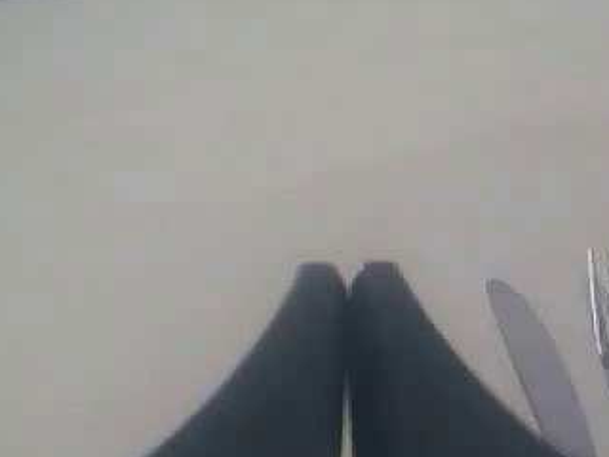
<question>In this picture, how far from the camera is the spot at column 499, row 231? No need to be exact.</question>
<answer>411 millimeters.</answer>
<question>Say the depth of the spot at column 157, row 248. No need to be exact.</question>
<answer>430 millimeters.</answer>
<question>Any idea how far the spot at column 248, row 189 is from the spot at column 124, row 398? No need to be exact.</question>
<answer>127 millimeters.</answer>
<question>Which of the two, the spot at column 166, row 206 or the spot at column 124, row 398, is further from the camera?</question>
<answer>The spot at column 166, row 206.</answer>
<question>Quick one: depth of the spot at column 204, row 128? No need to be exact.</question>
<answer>503 millimeters.</answer>
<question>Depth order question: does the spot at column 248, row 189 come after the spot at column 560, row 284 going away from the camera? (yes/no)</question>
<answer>Yes.</answer>
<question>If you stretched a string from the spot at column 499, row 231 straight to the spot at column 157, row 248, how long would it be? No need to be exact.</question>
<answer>153 millimeters.</answer>
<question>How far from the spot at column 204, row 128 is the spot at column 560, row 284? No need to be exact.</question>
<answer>213 millimeters.</answer>
